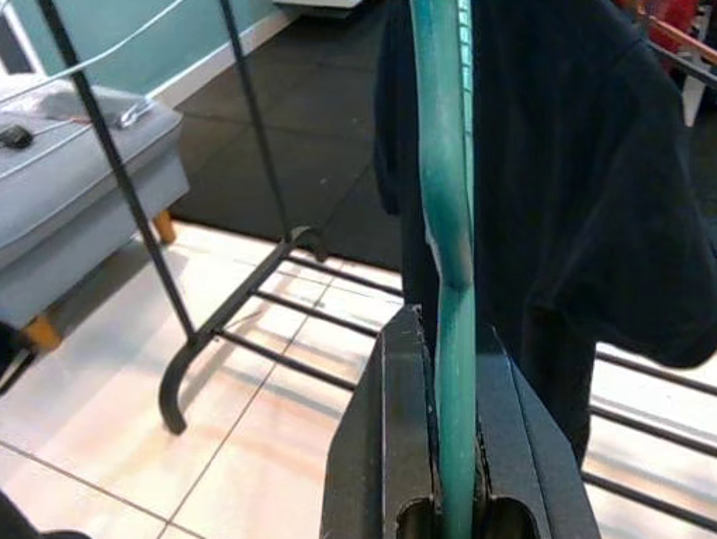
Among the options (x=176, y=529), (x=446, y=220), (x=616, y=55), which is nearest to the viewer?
(x=446, y=220)

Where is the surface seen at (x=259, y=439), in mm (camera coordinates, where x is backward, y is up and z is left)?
(-1008, -294, 170)

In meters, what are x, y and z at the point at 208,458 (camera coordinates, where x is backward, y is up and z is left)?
(-0.993, -0.319, 0.253)

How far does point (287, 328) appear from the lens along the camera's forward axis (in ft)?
3.892

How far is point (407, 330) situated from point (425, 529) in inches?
1.24

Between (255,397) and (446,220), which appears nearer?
(446,220)

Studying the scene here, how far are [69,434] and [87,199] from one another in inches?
16.77

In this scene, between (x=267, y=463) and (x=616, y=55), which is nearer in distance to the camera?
(x=616, y=55)

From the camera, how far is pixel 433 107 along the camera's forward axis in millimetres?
62

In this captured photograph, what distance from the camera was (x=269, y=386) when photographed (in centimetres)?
108.9

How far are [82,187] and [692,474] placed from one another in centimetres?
113.7

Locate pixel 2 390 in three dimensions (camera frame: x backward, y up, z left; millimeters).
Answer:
(-1141, -231, 684)

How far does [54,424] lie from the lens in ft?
3.530

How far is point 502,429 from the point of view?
0.241 feet

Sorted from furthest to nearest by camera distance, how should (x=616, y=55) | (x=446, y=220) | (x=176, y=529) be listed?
(x=176, y=529) > (x=616, y=55) > (x=446, y=220)

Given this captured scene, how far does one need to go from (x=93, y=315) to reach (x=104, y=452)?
350 mm

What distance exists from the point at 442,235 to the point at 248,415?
1036 millimetres

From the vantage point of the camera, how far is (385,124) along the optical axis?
0.587 meters

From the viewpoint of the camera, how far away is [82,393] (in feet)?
3.680

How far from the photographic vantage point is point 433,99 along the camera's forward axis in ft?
0.201

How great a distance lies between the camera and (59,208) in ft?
3.372

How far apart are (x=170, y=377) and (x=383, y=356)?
0.970 meters

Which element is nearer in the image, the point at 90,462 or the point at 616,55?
the point at 616,55
